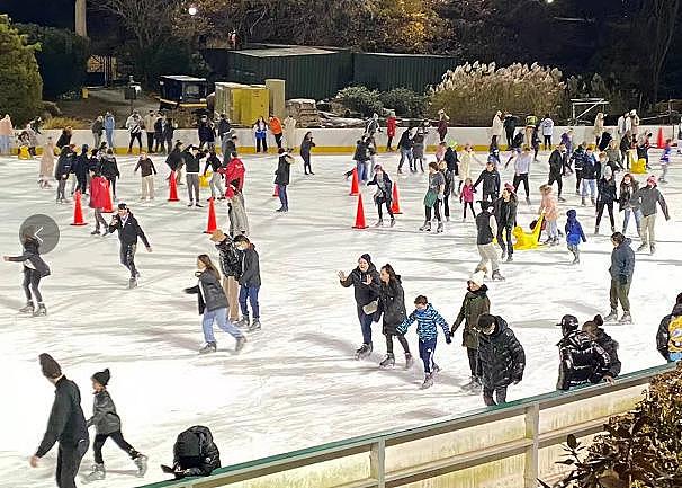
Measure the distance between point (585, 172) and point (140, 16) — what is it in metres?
25.7

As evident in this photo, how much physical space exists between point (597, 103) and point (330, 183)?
16005 millimetres

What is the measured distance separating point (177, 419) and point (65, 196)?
11.9 m

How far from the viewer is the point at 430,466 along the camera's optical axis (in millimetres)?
6309

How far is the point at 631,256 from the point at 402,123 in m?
22.5

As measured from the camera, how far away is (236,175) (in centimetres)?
2042

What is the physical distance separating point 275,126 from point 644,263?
13.1m

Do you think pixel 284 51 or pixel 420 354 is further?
pixel 284 51

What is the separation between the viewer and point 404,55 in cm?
4262

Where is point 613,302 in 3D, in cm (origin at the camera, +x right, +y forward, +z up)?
(316, 1338, -68)

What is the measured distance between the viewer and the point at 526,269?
16.2 meters

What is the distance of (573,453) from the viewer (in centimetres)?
366

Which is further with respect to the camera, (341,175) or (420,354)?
(341,175)

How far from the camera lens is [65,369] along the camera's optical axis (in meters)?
11.5

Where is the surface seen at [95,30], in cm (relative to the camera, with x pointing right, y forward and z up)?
(-984, 4619, 851)

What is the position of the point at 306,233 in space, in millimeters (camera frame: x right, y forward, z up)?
(-555, 18672, 164)

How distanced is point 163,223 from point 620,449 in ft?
52.8

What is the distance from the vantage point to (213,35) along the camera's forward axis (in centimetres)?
4528

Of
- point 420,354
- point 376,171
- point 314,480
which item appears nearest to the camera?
point 314,480

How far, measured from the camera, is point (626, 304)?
13.3 meters

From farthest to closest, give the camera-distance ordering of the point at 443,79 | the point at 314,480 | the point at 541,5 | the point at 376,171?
the point at 541,5 → the point at 443,79 → the point at 376,171 → the point at 314,480

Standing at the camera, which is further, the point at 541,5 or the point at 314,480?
the point at 541,5

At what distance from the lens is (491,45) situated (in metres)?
46.3
